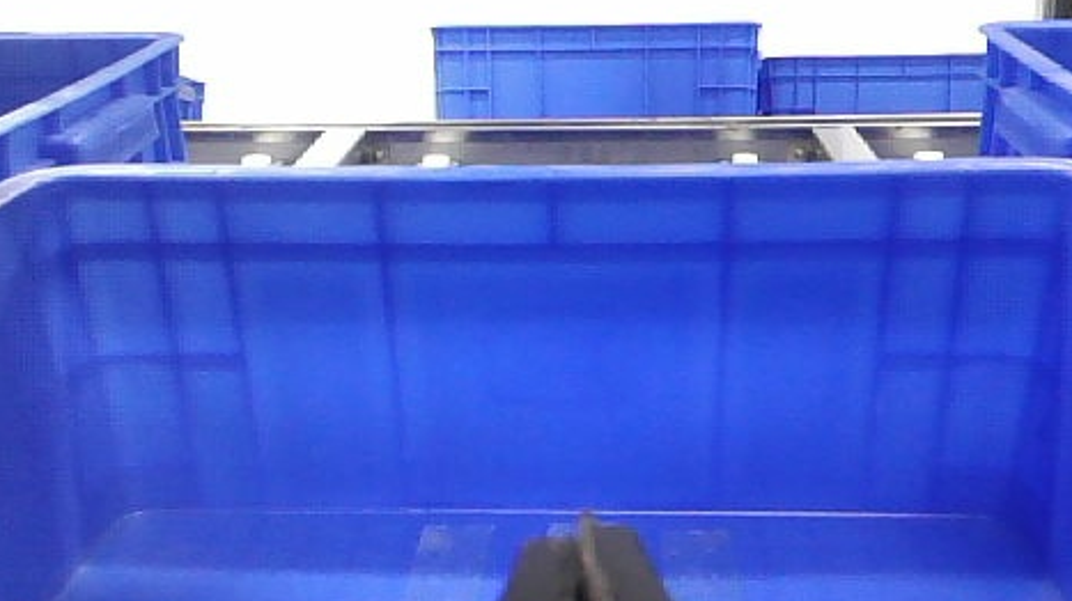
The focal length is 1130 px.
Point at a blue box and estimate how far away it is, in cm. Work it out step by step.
Pixel: (496, 69)
Opposite edges: (437, 73), (756, 69)
Apparent size = sqrt((756 - 437)^2 + (73 - 69)^2) = 319 px
Actual size ≈ 42.0 cm
Depth = focal length * actual size / apparent size = 1130 * 42.0 / 319 = 148.8 cm
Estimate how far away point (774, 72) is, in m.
1.830
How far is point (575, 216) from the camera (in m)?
0.451
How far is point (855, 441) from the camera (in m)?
0.487
